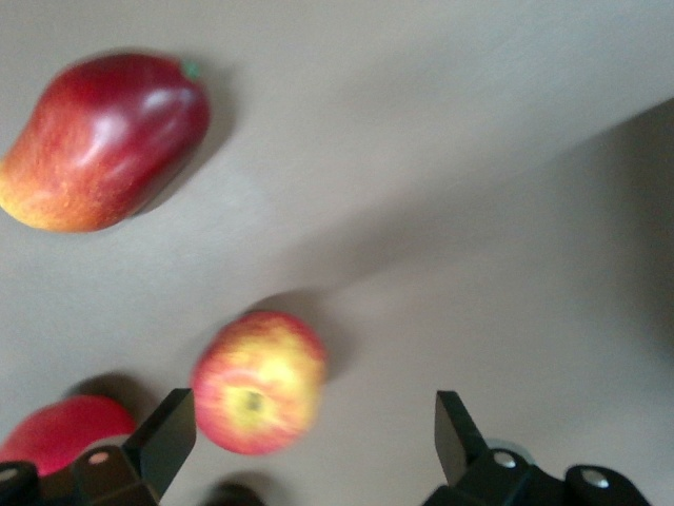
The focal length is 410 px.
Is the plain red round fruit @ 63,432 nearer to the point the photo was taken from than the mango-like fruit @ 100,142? no
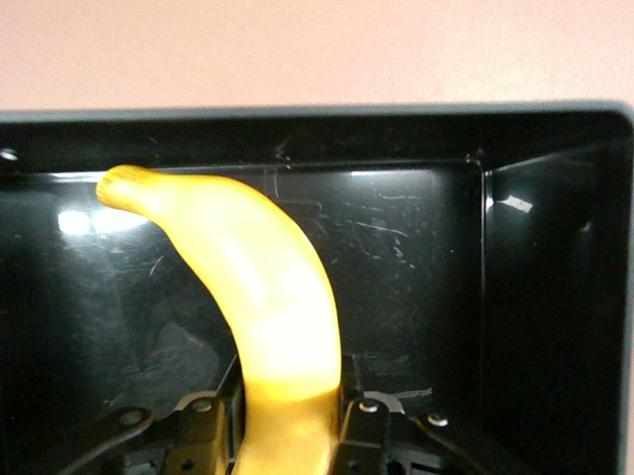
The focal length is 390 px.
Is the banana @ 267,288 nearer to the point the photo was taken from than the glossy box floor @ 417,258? yes
